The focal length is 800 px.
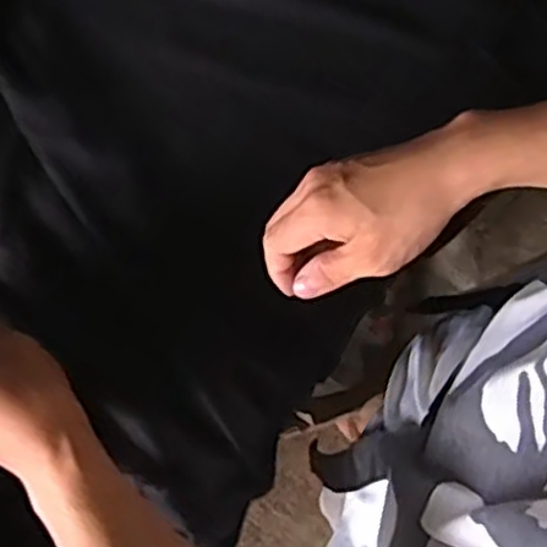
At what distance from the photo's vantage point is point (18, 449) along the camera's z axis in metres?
0.463

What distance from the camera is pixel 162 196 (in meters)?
0.576

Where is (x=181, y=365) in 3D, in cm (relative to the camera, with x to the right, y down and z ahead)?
(-6.0, 5.8, 53.8)

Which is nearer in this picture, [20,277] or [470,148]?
[470,148]

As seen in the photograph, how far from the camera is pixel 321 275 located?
486 mm

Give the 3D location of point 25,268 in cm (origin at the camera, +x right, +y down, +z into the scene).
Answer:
(-17.1, -0.5, 55.5)

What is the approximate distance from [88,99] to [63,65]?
35mm

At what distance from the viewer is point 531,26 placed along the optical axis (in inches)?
22.77

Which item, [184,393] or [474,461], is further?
[184,393]

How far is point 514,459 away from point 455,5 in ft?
1.095

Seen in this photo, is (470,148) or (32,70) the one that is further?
(32,70)

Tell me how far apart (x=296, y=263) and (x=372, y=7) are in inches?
8.93

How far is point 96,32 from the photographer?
582mm

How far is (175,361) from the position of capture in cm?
53.8

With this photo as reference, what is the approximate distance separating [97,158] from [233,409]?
0.659ft

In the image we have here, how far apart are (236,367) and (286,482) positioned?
912 millimetres

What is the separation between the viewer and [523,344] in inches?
18.34

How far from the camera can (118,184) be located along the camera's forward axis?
571 mm

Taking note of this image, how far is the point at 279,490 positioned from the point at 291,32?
0.977 meters

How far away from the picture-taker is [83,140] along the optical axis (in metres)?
0.573

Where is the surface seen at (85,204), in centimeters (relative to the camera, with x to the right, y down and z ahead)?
(-13.4, -5.0, 56.7)
